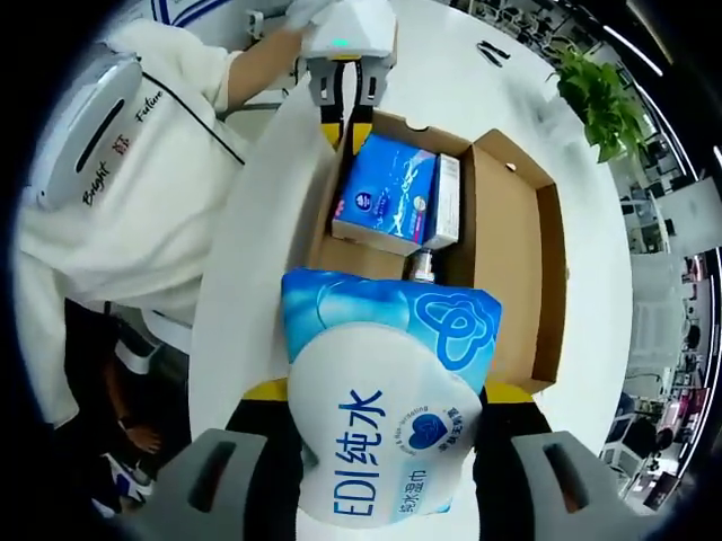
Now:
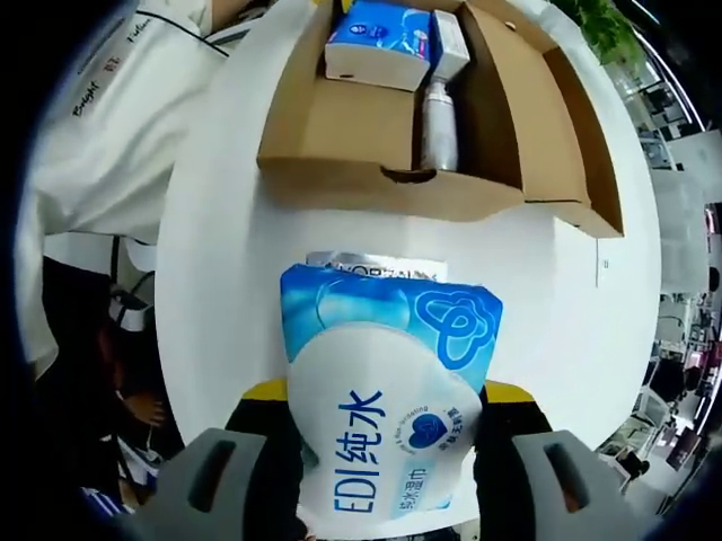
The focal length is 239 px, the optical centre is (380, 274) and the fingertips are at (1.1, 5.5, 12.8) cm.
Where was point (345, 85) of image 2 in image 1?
[348, 245]
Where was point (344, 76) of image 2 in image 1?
[347, 238]
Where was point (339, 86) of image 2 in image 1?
[342, 245]
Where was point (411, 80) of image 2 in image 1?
[403, 250]
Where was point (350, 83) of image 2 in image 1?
[352, 244]
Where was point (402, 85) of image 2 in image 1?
[395, 251]
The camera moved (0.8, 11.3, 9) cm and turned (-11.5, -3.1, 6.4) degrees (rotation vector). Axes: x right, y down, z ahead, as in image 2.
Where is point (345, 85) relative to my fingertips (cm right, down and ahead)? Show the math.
In image 1: (348, 245)
Lens distortion: too large to triangulate
Depth by eye ≈ 18.6 cm
Right of the camera ≈ -3.6 cm
Down from the camera ≈ -19.6 cm
Offset = (right, down, depth) - fingertips = (-3.6, -19.6, 18.6) - (1.1, 5.5, 12.8) = (-4.7, -25.1, 5.8) cm
Is that point where the fingertips would close? no
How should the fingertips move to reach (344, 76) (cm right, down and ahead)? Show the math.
In image 1: (347, 238)
Lens distortion: too large to triangulate
Depth by eye ≈ 17.7 cm
Right of the camera ≈ -3.6 cm
Down from the camera ≈ -20.2 cm
Offset = (right, down, depth) - fingertips = (-3.6, -20.2, 17.7) - (1.1, 5.5, 12.8) = (-4.7, -25.7, 4.9) cm
Is that point where the fingertips would close? no
